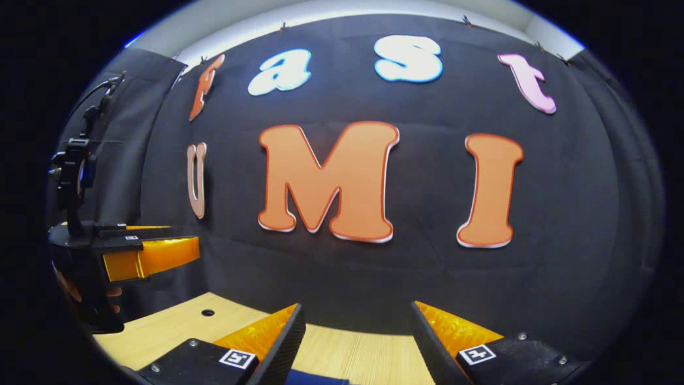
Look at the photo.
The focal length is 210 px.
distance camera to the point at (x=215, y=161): 22.5 inches.
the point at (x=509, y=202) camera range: 14.6 inches.
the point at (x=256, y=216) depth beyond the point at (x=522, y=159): 7.2 inches.
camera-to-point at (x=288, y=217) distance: 19.8 inches.
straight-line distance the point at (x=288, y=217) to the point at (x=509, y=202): 21.5 inches.
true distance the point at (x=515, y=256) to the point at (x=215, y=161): 36.3 inches.
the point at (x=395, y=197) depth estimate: 17.3 inches.
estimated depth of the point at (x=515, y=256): 14.6 inches.
